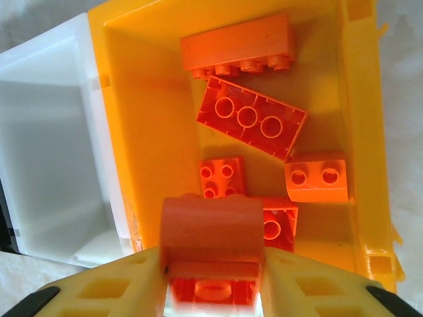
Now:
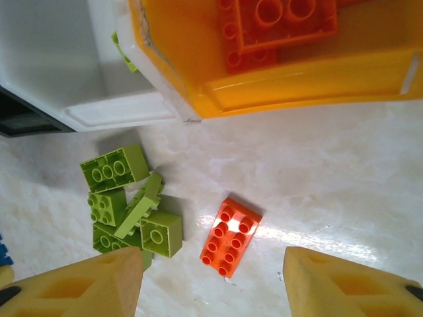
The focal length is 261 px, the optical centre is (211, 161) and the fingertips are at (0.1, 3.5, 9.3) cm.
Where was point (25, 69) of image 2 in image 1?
[41, 234]
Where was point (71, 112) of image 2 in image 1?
[78, 259]
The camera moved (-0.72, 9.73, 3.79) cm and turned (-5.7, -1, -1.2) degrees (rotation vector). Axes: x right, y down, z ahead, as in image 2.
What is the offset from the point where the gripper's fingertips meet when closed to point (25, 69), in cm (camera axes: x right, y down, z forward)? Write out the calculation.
Same point in image 1: (41, 234)
Lens distortion: small
Corrected for the turn = (41, 234) rotated by (5.7, 1, 1.2) degrees = (50, 203)
Disparity in y = 203 − 69 = 134 px
Pixels from centre = 203 − 161 = 42 px
Depth = (focal length × move down − pixels from centre × move ahead) ÷ disparity = (261 × 9.73 − 42 × 3.79) ÷ 134 = (2539.53 − 159.18) ÷ 134 = 2380.35 ÷ 134 = 17.8 cm
Right of the camera ≈ -12.9 cm
Down from the camera ≈ -6.4 cm
Offset = (right, down, depth) − fingertips = (-12.9, -6.4, 17.8) − (0.1, 3.5, 9.3) = (-13.0, -9.9, 8.5) cm
Would the fingertips close on that exact spot? no
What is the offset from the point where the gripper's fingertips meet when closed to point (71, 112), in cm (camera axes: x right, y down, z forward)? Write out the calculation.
Same point in image 1: (78, 259)
Lens distortion: small
Corrected for the turn = (78, 259) rotated by (5.7, 1, 1.2) degrees = (86, 227)
Disparity in y = 227 − 112 = 115 px
Pixels from centre = 227 − 161 = 66 px
Depth = (focal length × move down − pixels from centre × move ahead) ÷ disparity = (261 × 9.73 − 66 × 3.79) ÷ 115 = (2539.53 − 250.14) ÷ 115 = 2289.39 ÷ 115 = 19.9 cm
Right of the camera = (x − centre x) × depth ÷ focal length = (71 − 211) × 19.9 ÷ 261 = -10.7 cm
Down from the camera = (y − centre y) × depth ÷ focal length = (112 − 161) × 19.9 ÷ 261 = -3.7 cm
Offset = (right, down, depth) − fingertips = (-10.7, -3.7, 19.9) − (0.1, 3.5, 9.3) = (-10.8, -7.2, 10.6) cm
Would the fingertips close on that exact spot? no
